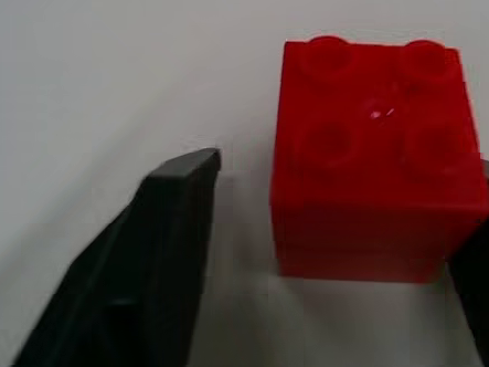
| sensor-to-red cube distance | 6.4 cm |
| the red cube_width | 3.3 cm |
